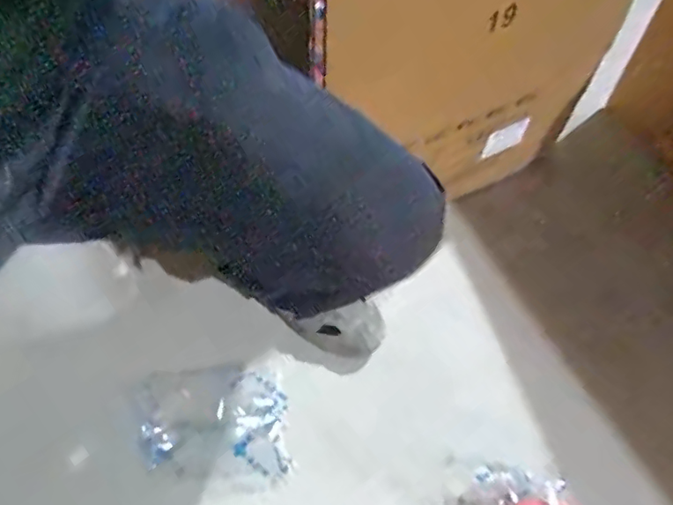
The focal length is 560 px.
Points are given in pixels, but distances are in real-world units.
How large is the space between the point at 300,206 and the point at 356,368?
14.95 inches

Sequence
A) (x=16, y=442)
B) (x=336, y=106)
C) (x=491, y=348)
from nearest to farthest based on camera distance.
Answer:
(x=336, y=106) → (x=16, y=442) → (x=491, y=348)

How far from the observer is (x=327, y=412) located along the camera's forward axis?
0.711 meters

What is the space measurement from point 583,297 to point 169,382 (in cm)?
60.5

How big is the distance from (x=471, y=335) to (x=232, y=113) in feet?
1.584

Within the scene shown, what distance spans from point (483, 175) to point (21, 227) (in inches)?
26.45

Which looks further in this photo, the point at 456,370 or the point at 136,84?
the point at 456,370

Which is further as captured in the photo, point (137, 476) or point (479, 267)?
point (479, 267)

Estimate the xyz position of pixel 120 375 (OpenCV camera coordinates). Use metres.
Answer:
(-0.271, 0.155, 0.686)

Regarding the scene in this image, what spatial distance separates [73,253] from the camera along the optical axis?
0.700 meters

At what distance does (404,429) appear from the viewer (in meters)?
0.699

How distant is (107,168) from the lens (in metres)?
0.403

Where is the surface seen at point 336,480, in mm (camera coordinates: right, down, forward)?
(0, 270, 667)

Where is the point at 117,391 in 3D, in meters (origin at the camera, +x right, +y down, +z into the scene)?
(-0.273, 0.173, 0.680)

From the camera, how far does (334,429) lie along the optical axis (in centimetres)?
70.0

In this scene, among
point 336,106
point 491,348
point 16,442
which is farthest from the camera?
point 491,348

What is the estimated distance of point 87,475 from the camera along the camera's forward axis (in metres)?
0.638

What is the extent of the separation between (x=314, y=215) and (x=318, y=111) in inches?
2.87

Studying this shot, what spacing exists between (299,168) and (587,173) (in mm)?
541

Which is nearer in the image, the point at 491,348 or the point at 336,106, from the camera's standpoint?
the point at 336,106

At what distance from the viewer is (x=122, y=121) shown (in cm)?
39.7

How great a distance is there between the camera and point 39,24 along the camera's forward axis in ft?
1.194

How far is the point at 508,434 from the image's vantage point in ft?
2.233
